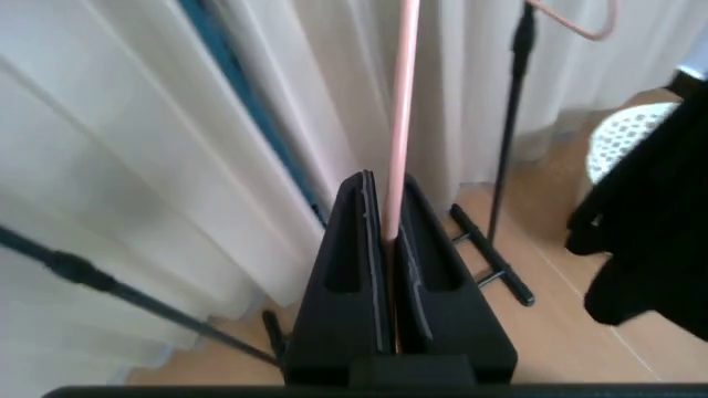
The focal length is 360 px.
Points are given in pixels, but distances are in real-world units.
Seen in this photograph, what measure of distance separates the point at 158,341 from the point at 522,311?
3.743 feet

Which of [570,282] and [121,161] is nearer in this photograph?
[121,161]

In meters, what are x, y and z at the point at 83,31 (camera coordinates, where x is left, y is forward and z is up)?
(0.364, 0.483, 0.227)

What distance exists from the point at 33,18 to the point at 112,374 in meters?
1.200

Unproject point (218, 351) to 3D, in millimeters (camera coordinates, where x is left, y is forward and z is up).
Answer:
(458, 1228, -524)

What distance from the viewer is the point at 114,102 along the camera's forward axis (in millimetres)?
560

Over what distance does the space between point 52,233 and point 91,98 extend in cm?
32.1

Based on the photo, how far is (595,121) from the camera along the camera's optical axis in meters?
1.322

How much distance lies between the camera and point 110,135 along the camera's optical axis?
0.593 metres

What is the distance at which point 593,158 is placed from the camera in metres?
0.953

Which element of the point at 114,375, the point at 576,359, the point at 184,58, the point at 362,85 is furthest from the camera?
the point at 114,375

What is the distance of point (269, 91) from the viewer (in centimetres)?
64.2

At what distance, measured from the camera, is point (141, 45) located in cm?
52.1

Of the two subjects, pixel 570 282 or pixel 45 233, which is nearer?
pixel 45 233

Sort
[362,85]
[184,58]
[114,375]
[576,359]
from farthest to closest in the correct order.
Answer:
[114,375]
[576,359]
[362,85]
[184,58]

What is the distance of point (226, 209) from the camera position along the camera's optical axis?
81.4 centimetres

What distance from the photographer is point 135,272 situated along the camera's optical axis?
85.1cm

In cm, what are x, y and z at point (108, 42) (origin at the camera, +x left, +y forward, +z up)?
(34.3, 50.3, 22.1)

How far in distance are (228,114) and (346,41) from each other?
9.87 inches

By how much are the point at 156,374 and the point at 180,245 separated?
69.4cm

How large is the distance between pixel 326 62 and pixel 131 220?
506 millimetres

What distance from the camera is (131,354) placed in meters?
1.157

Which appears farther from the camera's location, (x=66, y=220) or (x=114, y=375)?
(x=114, y=375)
